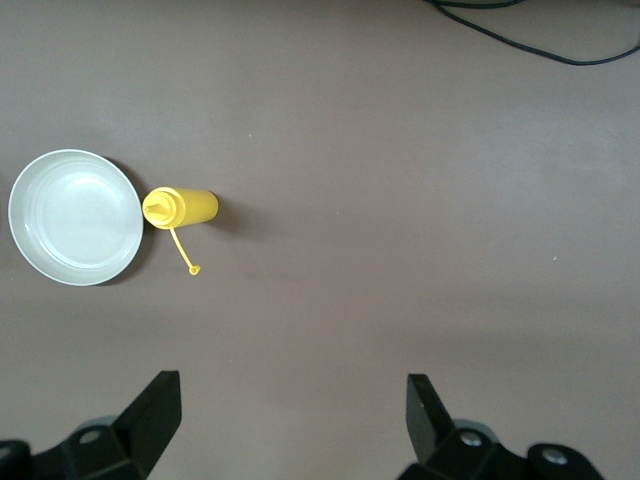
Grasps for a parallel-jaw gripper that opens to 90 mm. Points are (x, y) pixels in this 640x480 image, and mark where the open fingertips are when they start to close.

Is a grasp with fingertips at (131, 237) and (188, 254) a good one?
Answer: No

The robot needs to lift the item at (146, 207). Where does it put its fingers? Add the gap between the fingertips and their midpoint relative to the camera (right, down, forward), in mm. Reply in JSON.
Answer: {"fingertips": [[164, 234], [182, 180]], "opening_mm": 71, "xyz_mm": [-182, -41, 473]}

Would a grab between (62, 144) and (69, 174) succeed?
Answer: Yes

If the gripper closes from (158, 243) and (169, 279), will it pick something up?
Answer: No

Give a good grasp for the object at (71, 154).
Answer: [[68, 143], [73, 172]]

